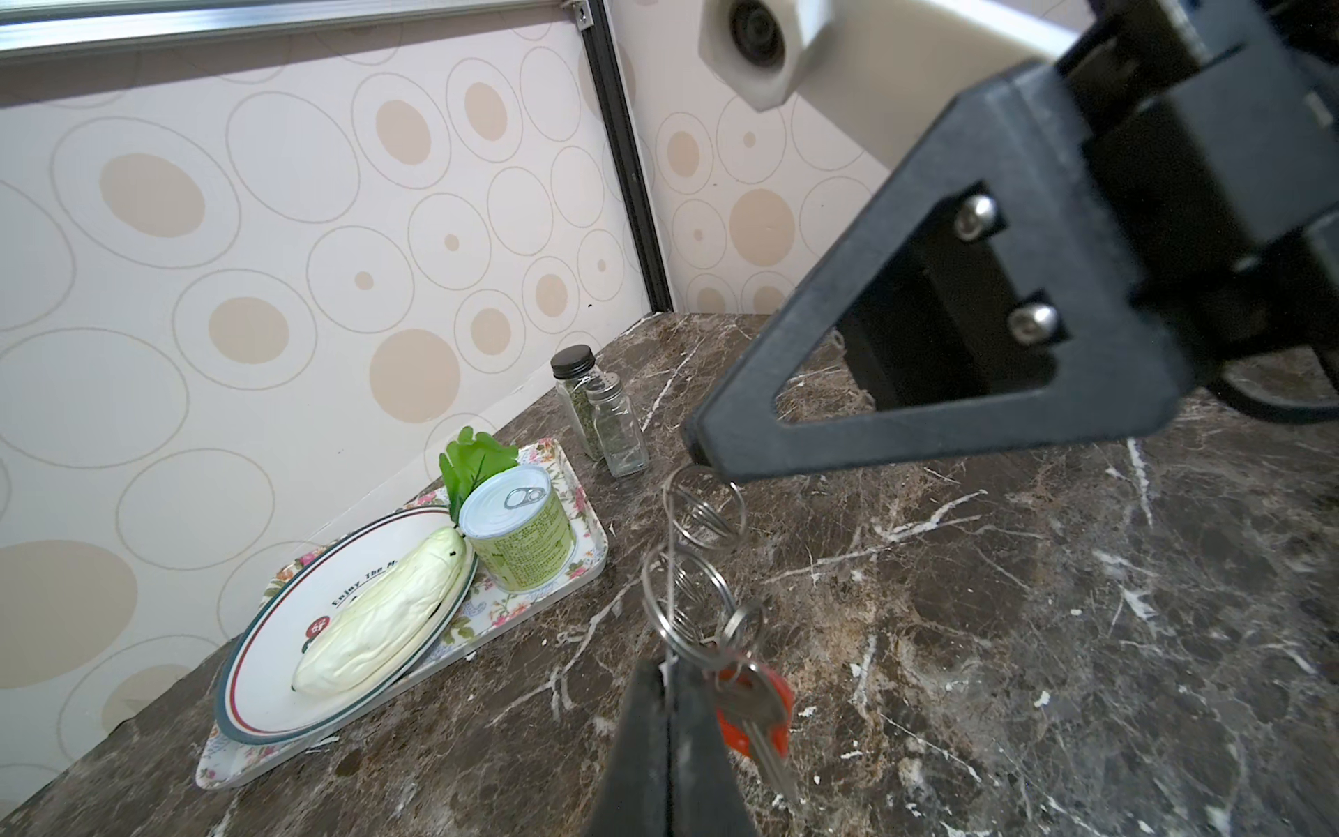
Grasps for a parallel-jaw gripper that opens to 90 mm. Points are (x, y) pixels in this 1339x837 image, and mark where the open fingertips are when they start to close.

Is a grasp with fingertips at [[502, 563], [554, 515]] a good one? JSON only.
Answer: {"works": false, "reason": "too_narrow"}

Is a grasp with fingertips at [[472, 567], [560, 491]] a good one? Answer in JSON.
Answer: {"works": true}

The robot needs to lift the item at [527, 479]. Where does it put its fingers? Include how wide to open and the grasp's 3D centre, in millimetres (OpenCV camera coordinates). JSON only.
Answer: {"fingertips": [[468, 556], [565, 494]], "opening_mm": 87, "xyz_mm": [-120, 81, 386]}

